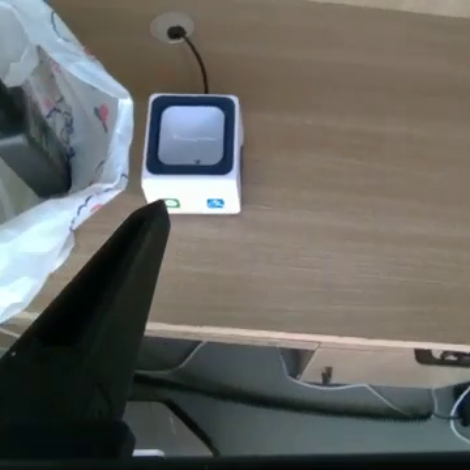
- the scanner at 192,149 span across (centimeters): 9.7
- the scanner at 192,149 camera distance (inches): 17.1
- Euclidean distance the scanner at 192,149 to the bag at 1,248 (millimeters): 190
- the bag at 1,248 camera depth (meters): 0.353
